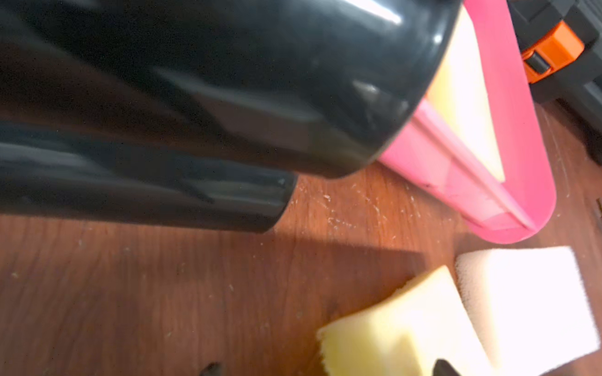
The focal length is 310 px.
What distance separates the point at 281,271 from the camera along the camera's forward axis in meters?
0.15

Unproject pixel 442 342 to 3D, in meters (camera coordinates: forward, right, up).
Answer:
(0.116, 0.056, -0.057)

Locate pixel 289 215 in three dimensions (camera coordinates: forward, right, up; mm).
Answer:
(157, -5, -13)

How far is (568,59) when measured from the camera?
25.7 centimetres

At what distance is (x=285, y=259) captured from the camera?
149 millimetres

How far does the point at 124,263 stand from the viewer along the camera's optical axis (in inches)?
4.85

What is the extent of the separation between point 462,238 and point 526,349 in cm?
7.0

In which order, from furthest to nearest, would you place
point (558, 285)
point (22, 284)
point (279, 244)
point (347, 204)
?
point (558, 285) > point (347, 204) > point (279, 244) > point (22, 284)

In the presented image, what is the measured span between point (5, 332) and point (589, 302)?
39.5cm

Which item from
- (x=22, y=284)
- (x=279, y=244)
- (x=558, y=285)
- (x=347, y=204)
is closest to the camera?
(x=22, y=284)

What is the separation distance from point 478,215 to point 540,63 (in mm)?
204

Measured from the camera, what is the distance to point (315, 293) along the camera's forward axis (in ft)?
0.49

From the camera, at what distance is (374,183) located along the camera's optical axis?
187 mm

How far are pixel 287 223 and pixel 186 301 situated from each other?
0.176 ft

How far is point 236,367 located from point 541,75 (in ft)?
1.11

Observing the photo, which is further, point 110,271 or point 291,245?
point 291,245

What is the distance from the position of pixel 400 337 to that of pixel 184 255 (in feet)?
0.29

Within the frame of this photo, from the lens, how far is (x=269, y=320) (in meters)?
0.14

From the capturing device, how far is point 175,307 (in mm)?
125

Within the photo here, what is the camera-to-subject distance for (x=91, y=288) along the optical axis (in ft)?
0.39

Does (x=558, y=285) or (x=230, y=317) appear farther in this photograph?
(x=558, y=285)

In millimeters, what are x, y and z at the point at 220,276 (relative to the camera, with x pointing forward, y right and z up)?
(135, -33, -36)

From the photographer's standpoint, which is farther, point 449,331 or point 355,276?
point 355,276
